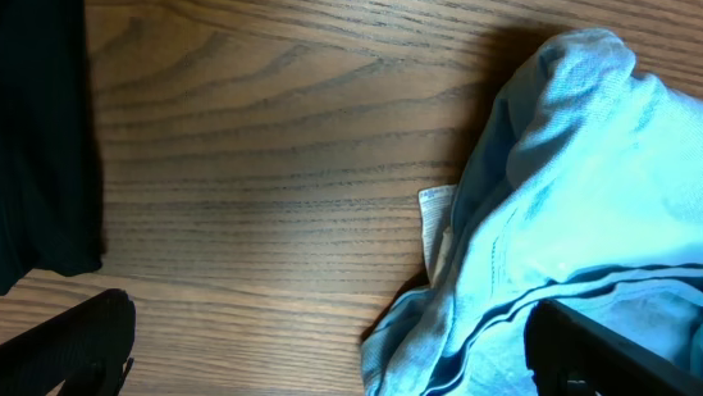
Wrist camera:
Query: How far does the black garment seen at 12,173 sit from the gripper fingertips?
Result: 13.1 centimetres.
